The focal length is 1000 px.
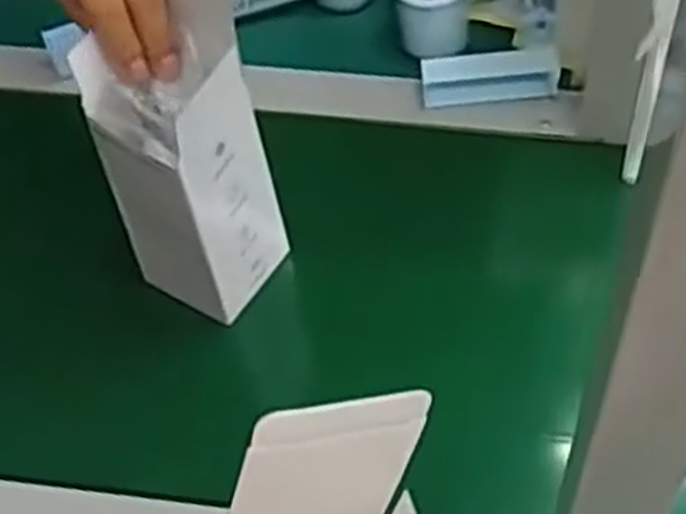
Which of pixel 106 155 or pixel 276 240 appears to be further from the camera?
pixel 276 240

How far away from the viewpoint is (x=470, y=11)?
751mm

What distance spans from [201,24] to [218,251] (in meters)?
0.14

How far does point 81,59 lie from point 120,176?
0.263ft

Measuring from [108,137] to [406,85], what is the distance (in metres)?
0.26

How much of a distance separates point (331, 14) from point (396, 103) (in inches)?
4.90

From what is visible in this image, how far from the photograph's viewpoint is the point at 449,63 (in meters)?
0.73

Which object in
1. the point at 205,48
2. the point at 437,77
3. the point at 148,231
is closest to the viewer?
the point at 205,48

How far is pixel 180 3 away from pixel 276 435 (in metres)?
0.29

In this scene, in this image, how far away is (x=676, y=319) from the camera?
272 millimetres

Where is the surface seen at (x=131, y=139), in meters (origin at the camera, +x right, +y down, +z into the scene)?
(-0.117, -0.065, 0.562)

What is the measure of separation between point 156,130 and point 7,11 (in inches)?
17.94

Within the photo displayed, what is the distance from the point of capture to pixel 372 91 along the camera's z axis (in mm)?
747

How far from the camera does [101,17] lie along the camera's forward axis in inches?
21.08

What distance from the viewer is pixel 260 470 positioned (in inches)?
13.78

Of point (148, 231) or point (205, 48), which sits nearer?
point (205, 48)

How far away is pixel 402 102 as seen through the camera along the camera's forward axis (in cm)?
74.6

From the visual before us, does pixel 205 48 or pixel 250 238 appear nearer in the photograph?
pixel 205 48

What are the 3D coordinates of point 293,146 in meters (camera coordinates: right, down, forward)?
(-0.032, -0.072, 0.652)

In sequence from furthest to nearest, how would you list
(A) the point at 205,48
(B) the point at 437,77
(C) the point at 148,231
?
1. (B) the point at 437,77
2. (C) the point at 148,231
3. (A) the point at 205,48

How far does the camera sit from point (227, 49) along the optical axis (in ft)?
1.75

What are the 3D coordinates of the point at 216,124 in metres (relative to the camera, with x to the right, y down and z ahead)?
(-0.068, -0.072, 0.543)

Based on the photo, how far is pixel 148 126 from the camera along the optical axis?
564 mm
